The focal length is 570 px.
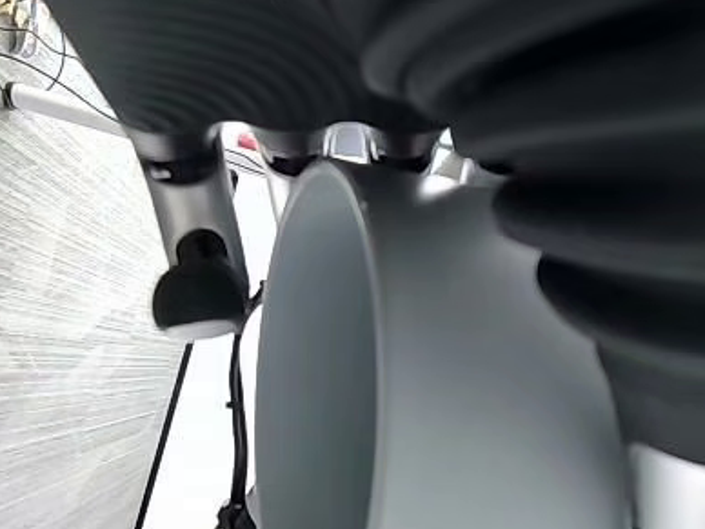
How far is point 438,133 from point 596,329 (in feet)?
0.213

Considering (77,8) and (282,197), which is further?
(282,197)

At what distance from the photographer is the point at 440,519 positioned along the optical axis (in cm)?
7.2

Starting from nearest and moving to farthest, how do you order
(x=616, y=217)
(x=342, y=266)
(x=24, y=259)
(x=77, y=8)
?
(x=616, y=217), (x=77, y=8), (x=342, y=266), (x=24, y=259)

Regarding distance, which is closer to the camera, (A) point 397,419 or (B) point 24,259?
(A) point 397,419

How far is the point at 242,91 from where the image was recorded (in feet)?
0.315

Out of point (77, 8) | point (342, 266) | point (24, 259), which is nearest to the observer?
point (77, 8)

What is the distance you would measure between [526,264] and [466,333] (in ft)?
0.047

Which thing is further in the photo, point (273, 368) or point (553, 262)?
point (273, 368)

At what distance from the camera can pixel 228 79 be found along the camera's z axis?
92 millimetres

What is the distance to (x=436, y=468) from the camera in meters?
0.072

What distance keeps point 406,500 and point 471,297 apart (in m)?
0.029

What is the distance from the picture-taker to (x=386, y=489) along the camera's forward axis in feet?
0.236

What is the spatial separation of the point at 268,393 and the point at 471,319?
3.04 inches

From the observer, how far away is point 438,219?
0.283ft

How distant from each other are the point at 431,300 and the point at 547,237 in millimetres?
21

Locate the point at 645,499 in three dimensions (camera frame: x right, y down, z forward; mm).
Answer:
(38, 30, 67)

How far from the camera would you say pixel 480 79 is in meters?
0.063

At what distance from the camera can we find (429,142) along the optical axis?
11.9 cm

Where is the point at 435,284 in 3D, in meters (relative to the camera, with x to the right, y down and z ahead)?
(0.012, 0.003, 0.079)

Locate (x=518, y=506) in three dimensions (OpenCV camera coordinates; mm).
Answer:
(23, 33, 73)

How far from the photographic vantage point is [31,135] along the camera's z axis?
1489 mm
